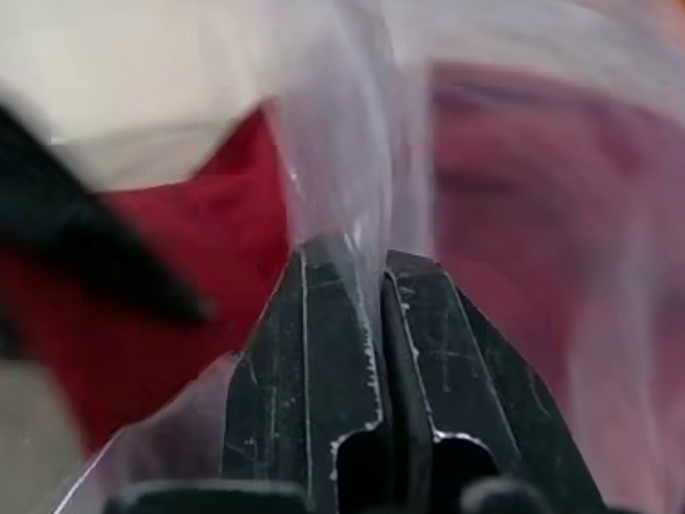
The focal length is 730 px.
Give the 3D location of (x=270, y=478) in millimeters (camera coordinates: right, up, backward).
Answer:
(-6, -18, -61)

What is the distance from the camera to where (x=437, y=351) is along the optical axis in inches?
2.86

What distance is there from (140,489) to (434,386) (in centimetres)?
2.8

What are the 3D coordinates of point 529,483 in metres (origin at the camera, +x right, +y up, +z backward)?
(0.016, -0.019, -0.063)

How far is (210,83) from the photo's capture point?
253 mm

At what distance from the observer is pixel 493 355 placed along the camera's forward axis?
0.241 ft

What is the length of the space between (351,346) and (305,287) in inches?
0.48

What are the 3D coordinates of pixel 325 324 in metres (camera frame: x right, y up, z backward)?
(-0.002, -0.007, -0.075)

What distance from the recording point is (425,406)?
6.7 cm

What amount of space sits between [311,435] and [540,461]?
2.0 cm

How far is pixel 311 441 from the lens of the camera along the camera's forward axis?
0.062 m

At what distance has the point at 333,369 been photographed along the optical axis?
0.069 m

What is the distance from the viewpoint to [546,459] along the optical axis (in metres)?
0.064

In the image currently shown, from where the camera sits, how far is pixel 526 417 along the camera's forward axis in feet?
0.220

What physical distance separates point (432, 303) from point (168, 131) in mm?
172

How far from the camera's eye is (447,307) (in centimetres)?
7.8
